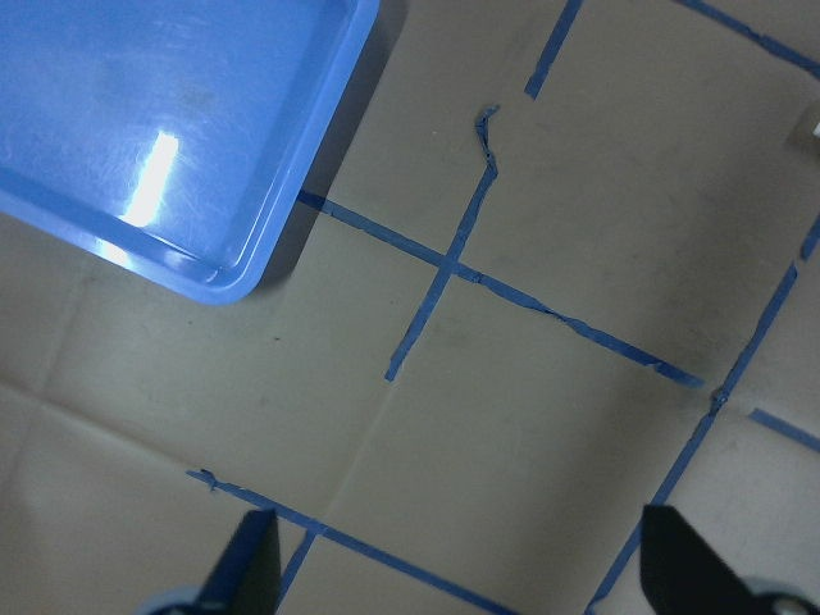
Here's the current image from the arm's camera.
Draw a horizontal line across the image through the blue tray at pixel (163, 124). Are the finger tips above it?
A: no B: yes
A
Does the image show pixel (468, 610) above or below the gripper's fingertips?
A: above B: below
B
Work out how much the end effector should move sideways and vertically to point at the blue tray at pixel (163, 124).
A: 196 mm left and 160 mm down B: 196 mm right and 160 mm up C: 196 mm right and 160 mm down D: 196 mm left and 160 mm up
D
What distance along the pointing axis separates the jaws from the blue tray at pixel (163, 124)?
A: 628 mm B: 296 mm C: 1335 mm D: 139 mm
B
